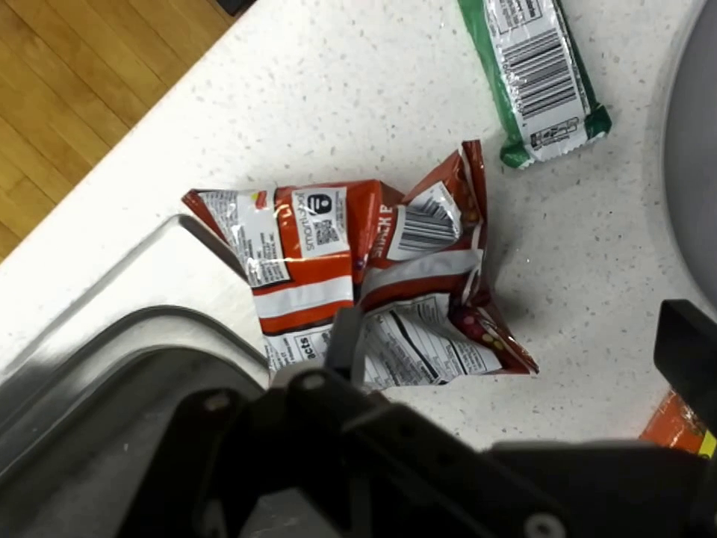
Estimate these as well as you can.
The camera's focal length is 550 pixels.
Compute the depth of the spot at (365, 276) in camera coordinates.
Answer:
Approx. 23.2 centimeters.
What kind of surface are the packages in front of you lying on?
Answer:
A white speckled countertop
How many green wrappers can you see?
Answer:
One
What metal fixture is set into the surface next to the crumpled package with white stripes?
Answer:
A sink
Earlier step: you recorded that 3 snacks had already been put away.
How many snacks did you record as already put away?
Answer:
3 snacks
